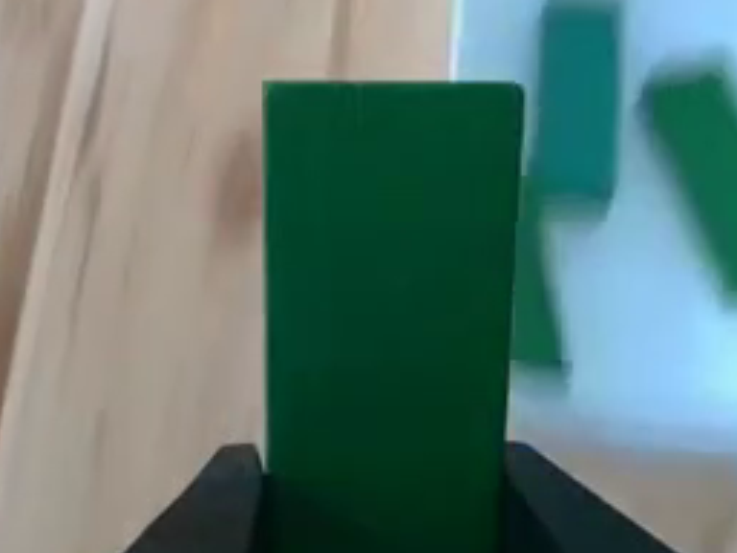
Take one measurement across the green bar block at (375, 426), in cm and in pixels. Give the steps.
Real size: about 2.4 cm
Opposite edges: (269, 426), (502, 426)
Size in pixels = 502 - 269 = 233 px
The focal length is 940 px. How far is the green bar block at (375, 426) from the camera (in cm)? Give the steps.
Depth = focal length * real size / size in pixels = 940 * 2.4 / 233 = 9.7 cm
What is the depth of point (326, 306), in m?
0.093
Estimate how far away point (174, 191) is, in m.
0.302
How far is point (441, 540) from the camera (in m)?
0.097
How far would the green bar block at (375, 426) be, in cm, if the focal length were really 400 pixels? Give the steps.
Depth = focal length * real size / size in pixels = 400 * 2.4 / 233 = 4.1 cm
